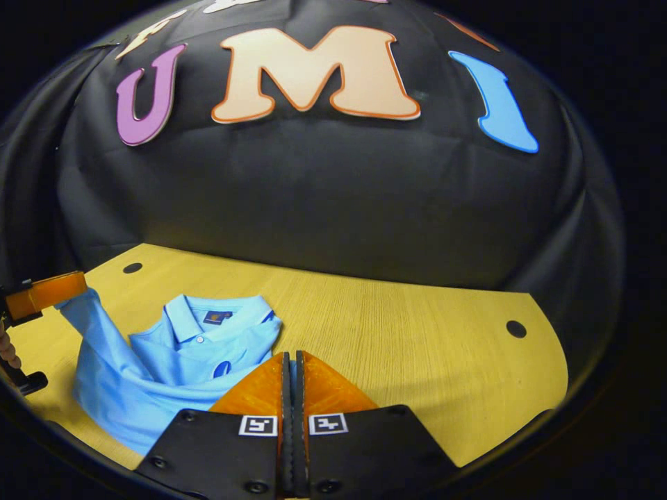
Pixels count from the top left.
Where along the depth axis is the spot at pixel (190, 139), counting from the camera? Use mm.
326mm.
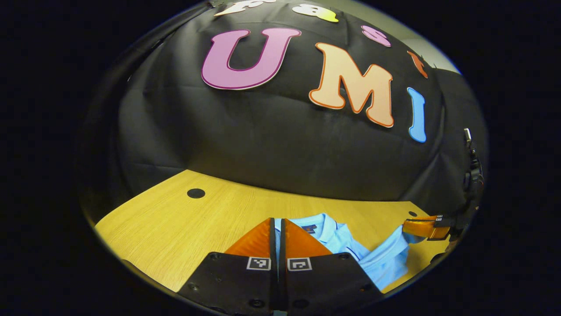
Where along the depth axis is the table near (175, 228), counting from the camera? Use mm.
184mm.
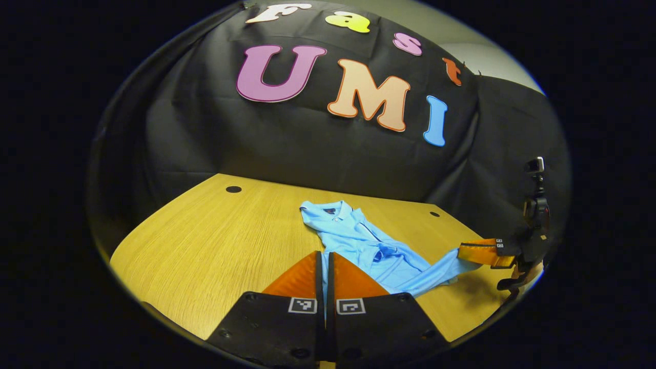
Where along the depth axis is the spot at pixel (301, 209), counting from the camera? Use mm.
426mm.
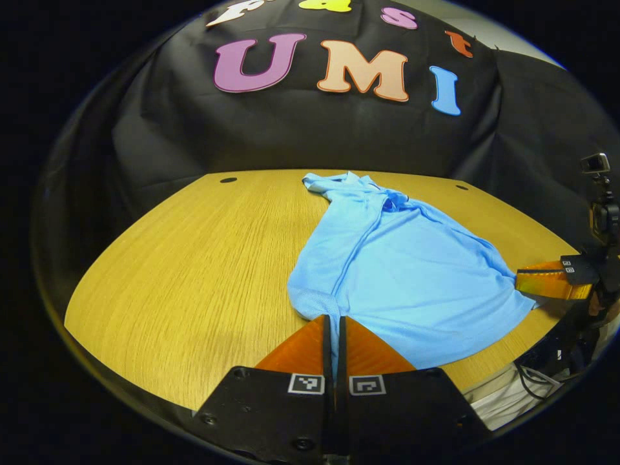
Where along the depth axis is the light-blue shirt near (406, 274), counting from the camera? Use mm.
207mm.
